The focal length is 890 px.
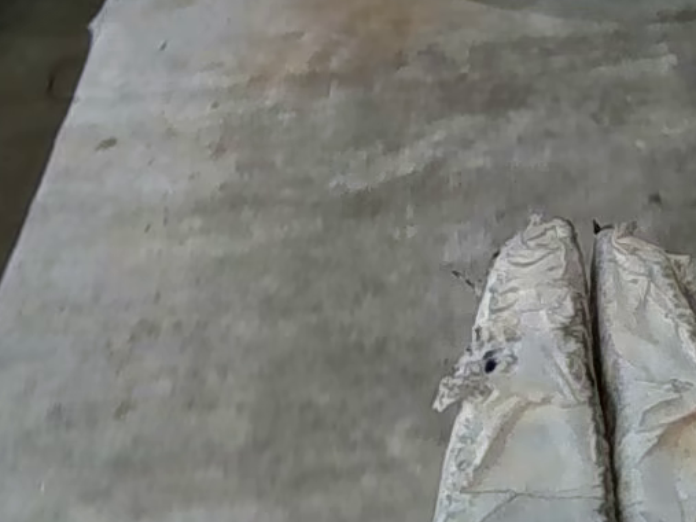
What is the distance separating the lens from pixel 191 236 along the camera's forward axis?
41.55 inches

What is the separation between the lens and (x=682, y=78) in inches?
41.36

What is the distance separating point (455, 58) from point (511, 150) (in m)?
0.194

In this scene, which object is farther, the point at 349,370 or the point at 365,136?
the point at 365,136

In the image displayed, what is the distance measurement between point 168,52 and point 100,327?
46.7cm

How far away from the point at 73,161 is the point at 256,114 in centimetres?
23.1

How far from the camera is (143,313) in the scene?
997mm

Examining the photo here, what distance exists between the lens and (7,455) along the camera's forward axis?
36.03 inches

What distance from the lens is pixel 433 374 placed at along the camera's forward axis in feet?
2.834

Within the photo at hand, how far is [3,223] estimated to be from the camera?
1135 millimetres

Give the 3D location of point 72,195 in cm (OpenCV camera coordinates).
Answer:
(-32.3, -7.6, 114.3)

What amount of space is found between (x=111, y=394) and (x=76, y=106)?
480 mm

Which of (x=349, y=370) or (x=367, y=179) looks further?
(x=367, y=179)

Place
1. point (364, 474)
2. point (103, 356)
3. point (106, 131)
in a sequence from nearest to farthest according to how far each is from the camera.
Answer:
point (364, 474) < point (103, 356) < point (106, 131)

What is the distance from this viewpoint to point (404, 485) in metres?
0.794

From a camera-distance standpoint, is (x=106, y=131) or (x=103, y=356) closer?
(x=103, y=356)

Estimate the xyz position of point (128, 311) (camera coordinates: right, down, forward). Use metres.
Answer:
(-0.228, 0.055, 1.002)

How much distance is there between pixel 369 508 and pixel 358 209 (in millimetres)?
367

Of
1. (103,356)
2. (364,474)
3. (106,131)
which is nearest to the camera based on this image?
(364,474)

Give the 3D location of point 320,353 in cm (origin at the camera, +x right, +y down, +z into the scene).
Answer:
(-2.4, 9.4, 90.9)

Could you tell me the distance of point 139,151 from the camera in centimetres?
117.2

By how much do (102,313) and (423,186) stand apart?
0.376 m

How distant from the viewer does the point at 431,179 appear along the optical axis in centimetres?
103.3
